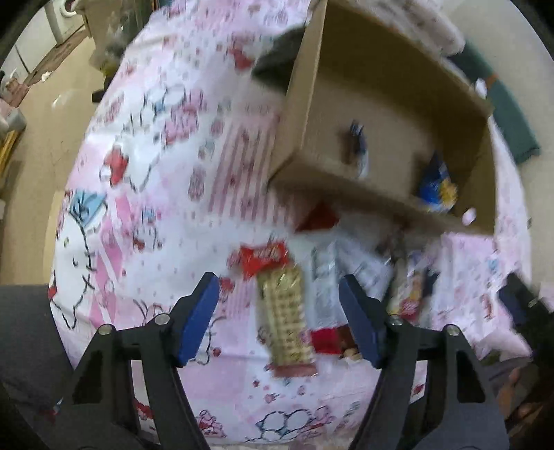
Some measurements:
Query: Looking at this photo, what's the depth of the box seen at (298,132), in inches? No need to be exact.
Result: In this image, the depth of the box seen at (298,132) is roughly 4 in.
Query: Depth reading at the waffle bar seen at (286,315), in inches? No need to be exact.
Result: The waffle bar seen at (286,315) has a depth from the camera of 6 in.
Query: Which one's nearer, the spot at (116,131) or the spot at (167,319)?
Result: Looking at the spot at (116,131) and the spot at (167,319), the camera sits closer to the spot at (167,319).
Query: how far is the waffle bar seen at (286,315) from the spot at (167,319) in real life
Use inches. No need to be exact.
Result: The spot at (167,319) and the waffle bar seen at (286,315) are 4 in apart.
Query: Which is nearer in depth, the spot at (425,312) or the spot at (104,191)?
Result: Measured from the camera, the closer of the spot at (425,312) and the spot at (104,191) is the spot at (104,191).
Query: Along the viewing direction, how far away is the spot at (204,388), in inches? No need to be exact.
Result: The picture puts the spot at (204,388) at a depth of 5 in.
Query: Now determine: the spot at (162,82) or the spot at (141,212), which is farther from the camera?
Result: Checking the spot at (162,82) against the spot at (141,212), the farther from the camera turns out to be the spot at (162,82).
